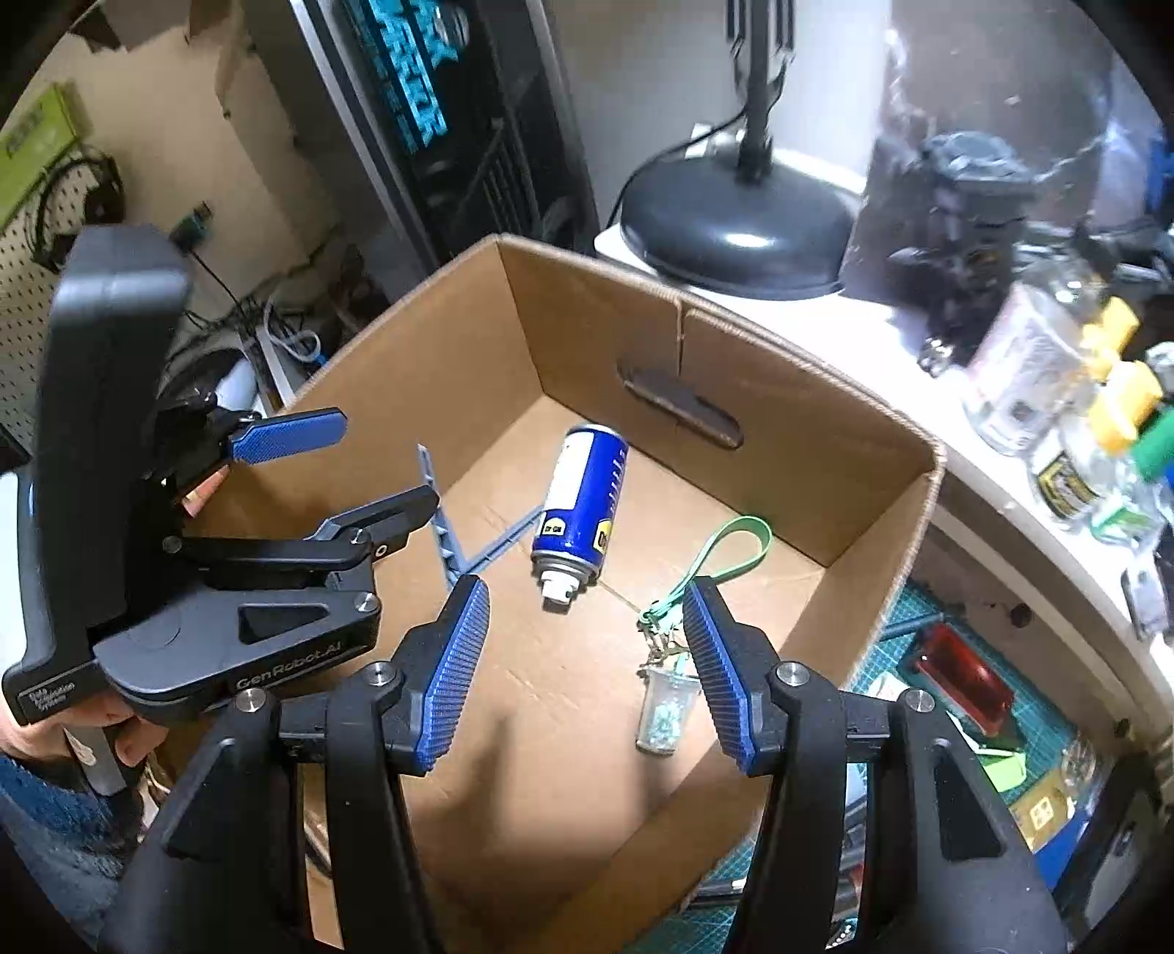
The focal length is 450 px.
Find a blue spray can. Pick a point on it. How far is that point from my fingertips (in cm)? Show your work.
Where the fingertips would meet: at (586, 597), depth ≈ 12.9 cm
Blue spray can: at (580, 507), depth ≈ 26.7 cm
Forward = object depth - fingertip depth = 26.7 - 12.9 = 13.8 cm
Right of the fingertips ≈ -0.2 cm
Down from the fingertips ≈ -1.6 cm
Straight-line distance = sqrt(forward^2 + right^2 + down^2) = sqrt(13.8^2 + (-0.2)^2 + (-1.6)^2) = 13.9 cm
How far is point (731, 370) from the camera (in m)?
0.204
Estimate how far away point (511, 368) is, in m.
0.324
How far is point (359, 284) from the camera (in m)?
0.691
